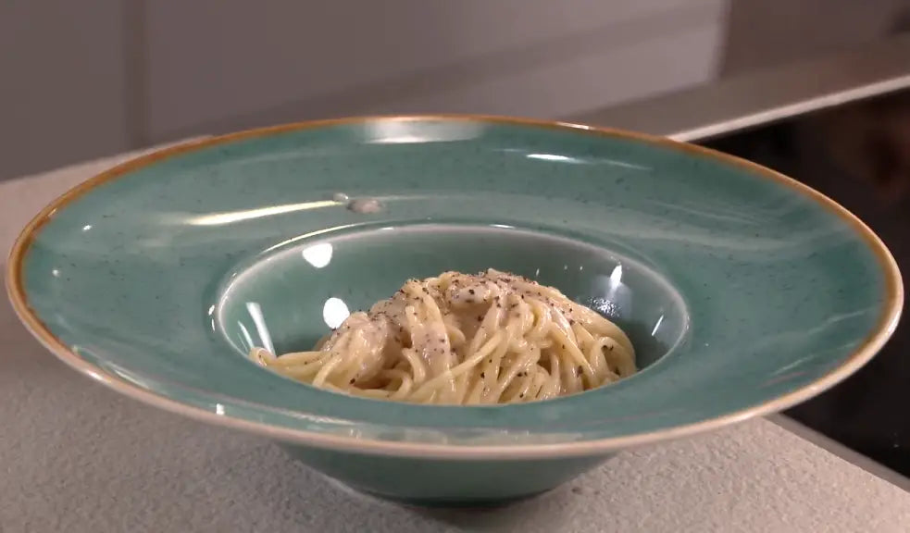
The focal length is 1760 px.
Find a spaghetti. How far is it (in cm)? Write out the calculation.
Pixel: (464, 344)
Endpoints: (250, 355), (628, 339)
Span in pixels = √((628 - 250)² + (355 - 339)²) = 378 px
Actual span ≈ 11.4 cm
Depth = focal length × actual span / span in pixels = 1760 × 11.4 / 378 = 53.1 cm
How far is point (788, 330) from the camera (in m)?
0.475
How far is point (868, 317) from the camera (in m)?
0.464
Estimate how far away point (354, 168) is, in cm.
58.0
